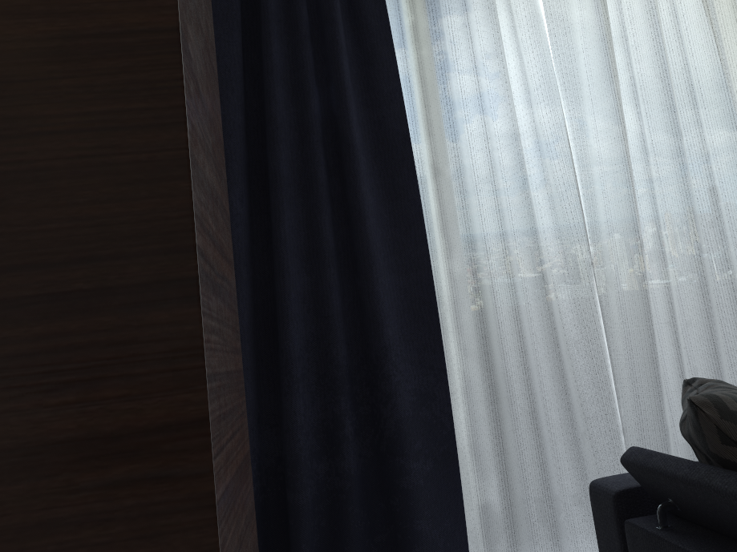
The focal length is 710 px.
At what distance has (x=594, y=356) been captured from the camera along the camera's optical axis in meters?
2.51

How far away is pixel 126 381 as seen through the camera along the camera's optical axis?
719 mm

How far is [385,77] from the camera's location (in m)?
2.50

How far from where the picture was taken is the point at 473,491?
8.10 feet

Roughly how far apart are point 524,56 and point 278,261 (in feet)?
4.06

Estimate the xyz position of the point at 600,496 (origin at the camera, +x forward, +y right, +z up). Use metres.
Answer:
(1.90, 0.60, -0.57)

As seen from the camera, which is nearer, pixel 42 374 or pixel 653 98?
pixel 42 374

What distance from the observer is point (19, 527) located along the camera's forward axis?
69cm

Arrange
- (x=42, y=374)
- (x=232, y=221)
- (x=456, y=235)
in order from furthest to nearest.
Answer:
(x=456, y=235) > (x=232, y=221) > (x=42, y=374)

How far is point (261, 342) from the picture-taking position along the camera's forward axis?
7.86 feet

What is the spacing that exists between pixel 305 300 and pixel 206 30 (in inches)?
54.1

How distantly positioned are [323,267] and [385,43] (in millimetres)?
854

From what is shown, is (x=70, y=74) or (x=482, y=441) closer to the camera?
(x=70, y=74)

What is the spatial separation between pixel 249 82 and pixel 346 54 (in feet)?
1.19

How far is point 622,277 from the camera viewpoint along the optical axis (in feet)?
8.47

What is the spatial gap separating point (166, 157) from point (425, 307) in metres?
1.74

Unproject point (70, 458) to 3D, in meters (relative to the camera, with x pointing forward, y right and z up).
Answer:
(0.71, -0.29, -0.17)

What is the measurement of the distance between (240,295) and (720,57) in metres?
2.02

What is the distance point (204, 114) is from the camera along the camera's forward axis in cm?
94

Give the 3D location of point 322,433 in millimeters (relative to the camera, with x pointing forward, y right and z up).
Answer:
(2351, -147, -508)

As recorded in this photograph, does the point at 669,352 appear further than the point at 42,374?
Yes

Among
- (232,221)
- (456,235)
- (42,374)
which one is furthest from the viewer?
(456,235)

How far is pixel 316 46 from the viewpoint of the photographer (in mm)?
2534
